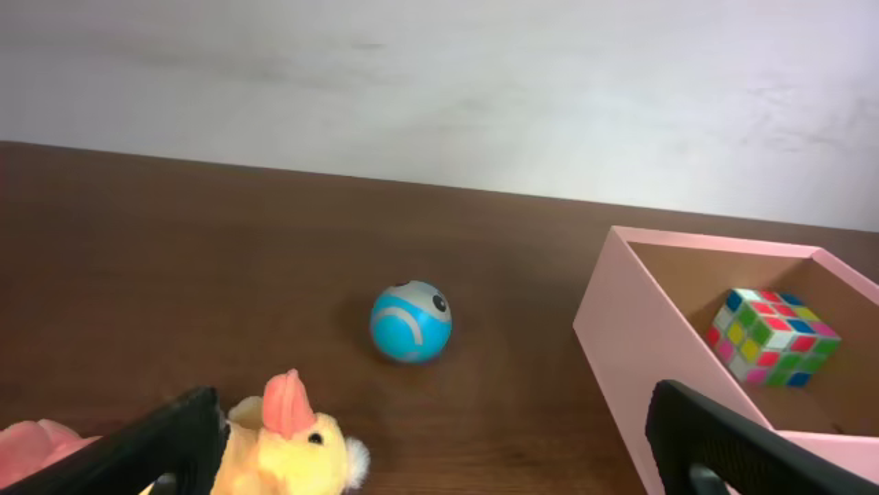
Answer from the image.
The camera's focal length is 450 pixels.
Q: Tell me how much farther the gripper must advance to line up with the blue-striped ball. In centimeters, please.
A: 17.4 cm
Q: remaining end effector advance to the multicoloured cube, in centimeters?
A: 20.1 cm
